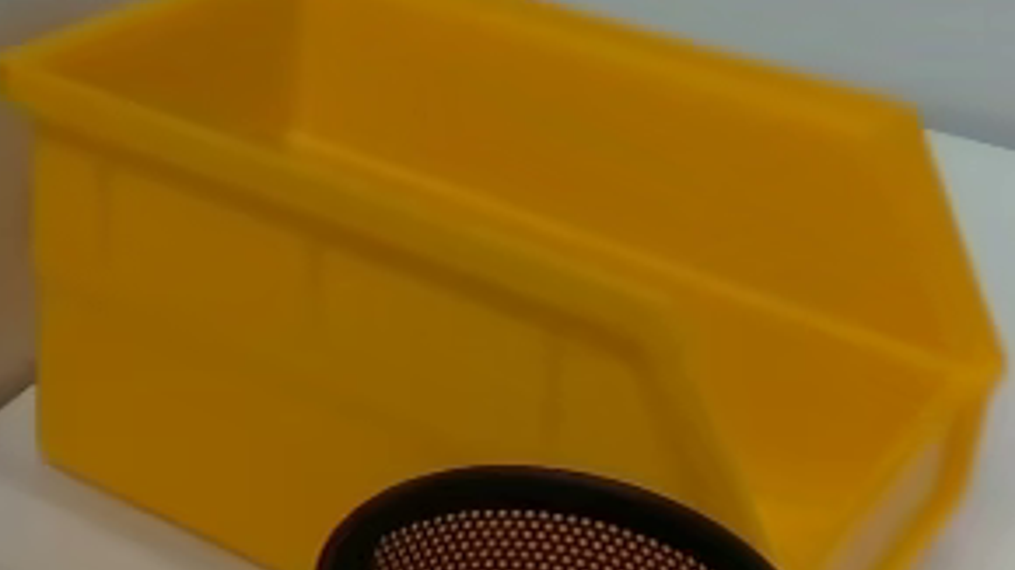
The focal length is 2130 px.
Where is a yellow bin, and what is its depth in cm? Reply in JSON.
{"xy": [379, 222], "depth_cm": 47.1}
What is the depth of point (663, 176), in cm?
57.3
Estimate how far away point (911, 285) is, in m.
0.541
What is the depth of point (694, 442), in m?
0.436
